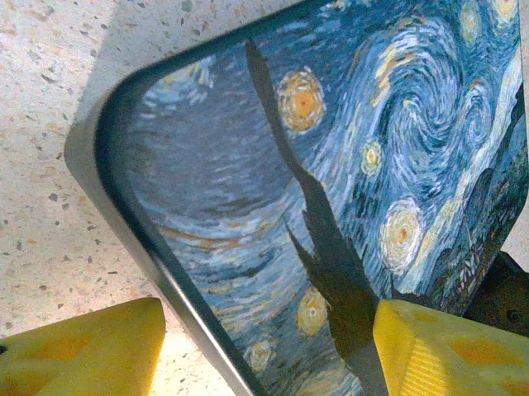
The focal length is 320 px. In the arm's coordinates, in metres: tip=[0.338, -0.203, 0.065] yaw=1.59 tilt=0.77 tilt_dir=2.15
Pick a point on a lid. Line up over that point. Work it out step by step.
Lid: at (348, 148)
Where the gripper would land: (268, 315)
Gap right in the picture ≈ 0.006 m
Gap up in the picture ≈ 0.047 m
Picture right, in the arm's axes = (cos(yaw), sin(yaw)) = (cos(1.59), sin(1.59)) = (-0.019, 1.000)
Picture up, in the arm's axes = (-sin(yaw), cos(yaw)) = (-1.000, -0.019)
Move = gap right × picture right + gap up × picture up = 0.006 × (-0.019, 1.000) + 0.047 × (-1.000, -0.019) = (-0.047, 0.005) m
Target = tip + move = (0.338, -0.203) + (-0.047, 0.005) = (0.291, -0.198) m
Distance to move = √((-0.047)² + 0.005²) = 0.047 m
Lined up before moving (within 0.02 m)? 0.047 ≥ 0.02, so no
